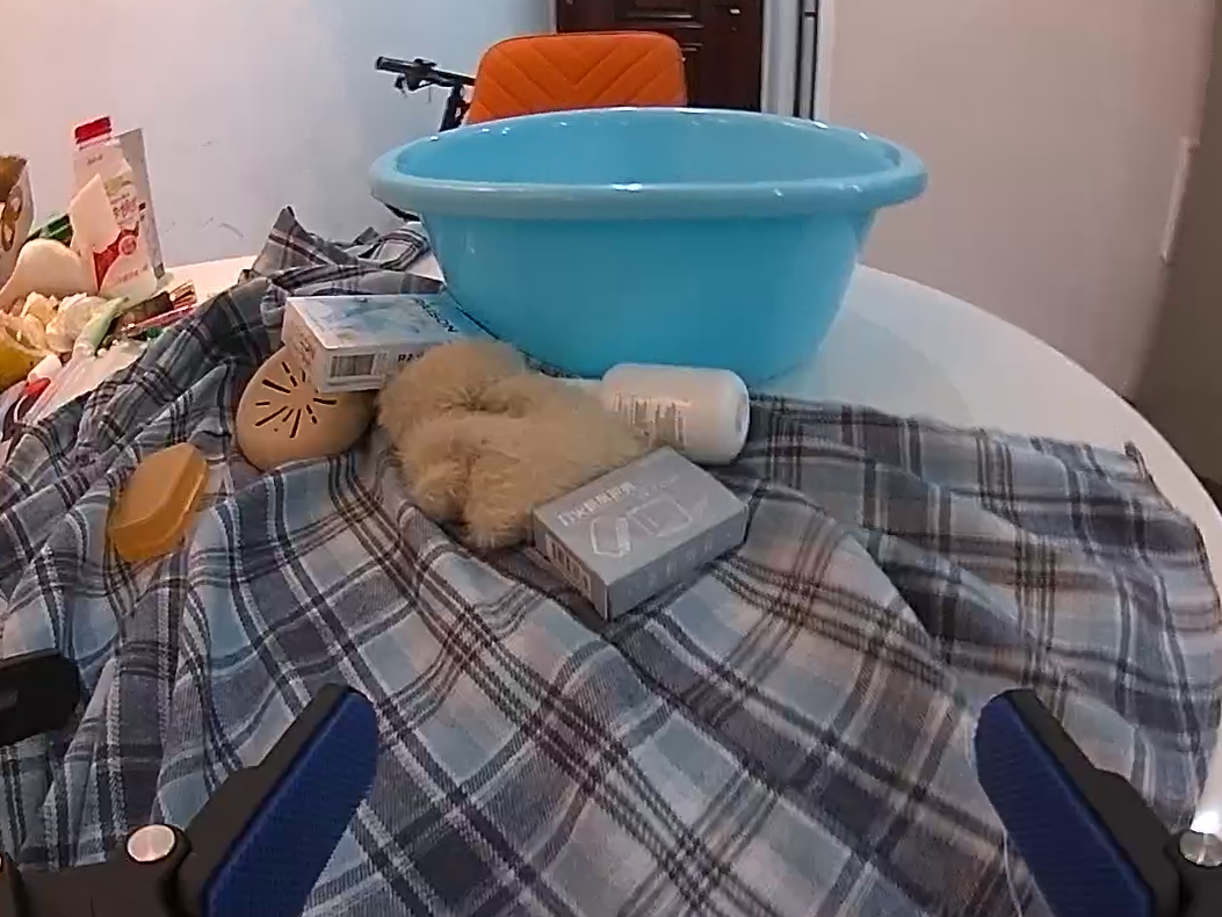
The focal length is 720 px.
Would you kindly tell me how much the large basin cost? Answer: The photo can't show its price
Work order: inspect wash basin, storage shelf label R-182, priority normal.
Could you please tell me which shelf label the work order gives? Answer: The work order gives shelf label R-182.
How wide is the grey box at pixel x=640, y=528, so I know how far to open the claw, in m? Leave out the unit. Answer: 0.068
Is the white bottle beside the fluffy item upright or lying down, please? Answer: Lying
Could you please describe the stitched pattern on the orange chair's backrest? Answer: V-shaped chevron lines
